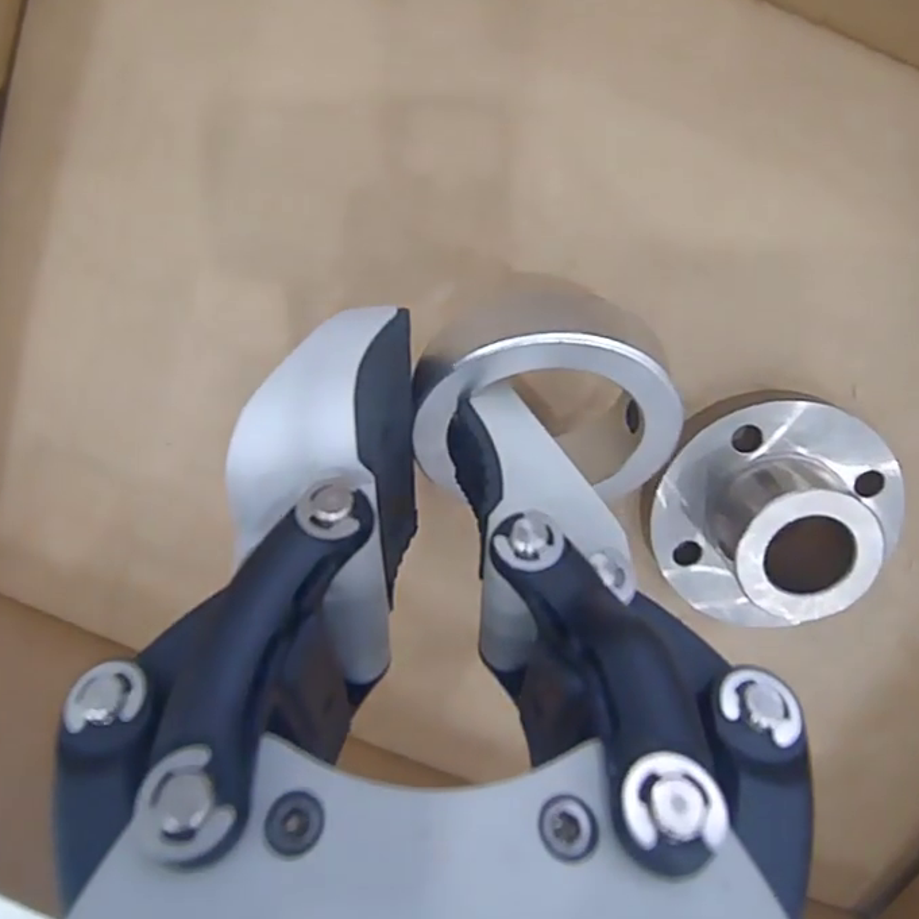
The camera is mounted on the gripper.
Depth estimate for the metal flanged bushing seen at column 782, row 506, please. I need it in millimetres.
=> 126
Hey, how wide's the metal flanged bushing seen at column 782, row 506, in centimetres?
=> 5.7
